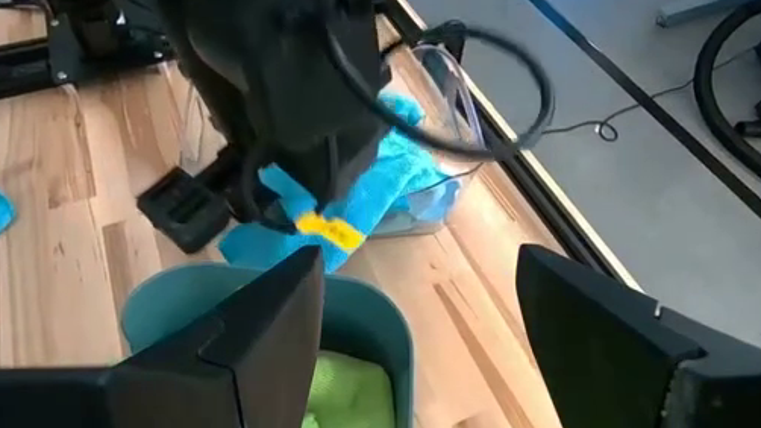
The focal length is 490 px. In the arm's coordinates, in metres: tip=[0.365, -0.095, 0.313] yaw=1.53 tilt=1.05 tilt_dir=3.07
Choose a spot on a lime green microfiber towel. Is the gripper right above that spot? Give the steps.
Lime green microfiber towel: pixel (349, 421)
Spot straight below the gripper: below the picture
Error right in the picture: about -0.018 m
Error up in the picture: about 0.025 m
Picture right, in the arm's axes = (cos(yaw), sin(yaw)) = (cos(1.53), sin(1.53)) = (0.041, 0.999)
Picture up, in the arm's axes = (-sin(yaw), cos(yaw)) = (-0.999, 0.041)
Move = error right * picture right + error up * picture up = -0.018 * (0.041, 0.999) + 0.025 * (-0.999, 0.041) = (-0.026, -0.017) m
New position = tip + move = (0.365, -0.095) + (-0.026, -0.017) = (0.339, -0.112) m
Length of the move = sqrt((-0.026)^2 + (-0.017)^2) = 0.031 m
Lined up (within 0.02 m)? 0.031 >= 0.02, so no
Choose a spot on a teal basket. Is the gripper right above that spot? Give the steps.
Teal basket: pixel (363, 324)
Spot straight below the gripper: below the picture
Error right in the picture: about -0.011 m
Error up in the picture: about 0.089 m
Picture right, in the arm's axes = (cos(yaw), sin(yaw)) = (cos(1.53), sin(1.53)) = (0.041, 0.999)
Picture up, in the arm's axes = (-sin(yaw), cos(yaw)) = (-0.999, 0.041)
Move = error right * picture right + error up * picture up = -0.011 * (0.041, 0.999) + 0.089 * (-0.999, 0.041) = (-0.089, -0.007) m
New position = tip + move = (0.365, -0.095) + (-0.089, -0.007) = (0.276, -0.102) m
Length of the move = sqrt((-0.089)^2 + (-0.007)^2) = 0.089 m
Lined up (within 0.02 m)? 0.089 >= 0.02, so no
